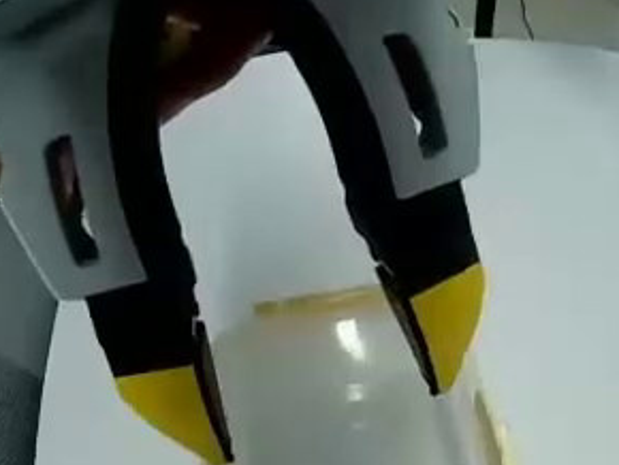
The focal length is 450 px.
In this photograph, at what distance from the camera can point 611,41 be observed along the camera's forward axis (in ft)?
6.616

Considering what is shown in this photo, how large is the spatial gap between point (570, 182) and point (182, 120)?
1.208 feet

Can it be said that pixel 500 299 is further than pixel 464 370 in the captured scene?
Yes

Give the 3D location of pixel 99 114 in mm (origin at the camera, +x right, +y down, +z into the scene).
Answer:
(-40, -25, 78)

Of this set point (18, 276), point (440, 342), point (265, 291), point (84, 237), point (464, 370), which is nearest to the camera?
point (84, 237)

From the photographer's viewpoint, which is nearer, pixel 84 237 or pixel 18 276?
pixel 84 237

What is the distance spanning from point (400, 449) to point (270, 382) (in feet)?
0.270

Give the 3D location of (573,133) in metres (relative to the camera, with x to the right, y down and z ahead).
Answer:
(0.242, -0.109, 0.369)

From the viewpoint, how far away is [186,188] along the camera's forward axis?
369mm

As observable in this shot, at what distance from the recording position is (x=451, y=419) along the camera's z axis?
214 millimetres

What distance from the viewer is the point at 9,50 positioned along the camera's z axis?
6.8 centimetres

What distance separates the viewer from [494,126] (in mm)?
379

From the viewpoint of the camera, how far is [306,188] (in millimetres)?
346

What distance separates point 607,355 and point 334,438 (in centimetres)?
17.5

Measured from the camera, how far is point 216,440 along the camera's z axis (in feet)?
0.379

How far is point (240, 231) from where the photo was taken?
1.068ft

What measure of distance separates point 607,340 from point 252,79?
423 mm

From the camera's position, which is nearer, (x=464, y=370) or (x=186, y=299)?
(x=186, y=299)

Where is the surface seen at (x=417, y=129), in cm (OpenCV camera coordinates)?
(2.3, -2.3, 9.5)

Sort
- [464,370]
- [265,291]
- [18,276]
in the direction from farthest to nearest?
[18,276]
[265,291]
[464,370]

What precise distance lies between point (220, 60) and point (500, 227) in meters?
0.251

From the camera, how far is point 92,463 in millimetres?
222

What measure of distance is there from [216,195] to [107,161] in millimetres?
278
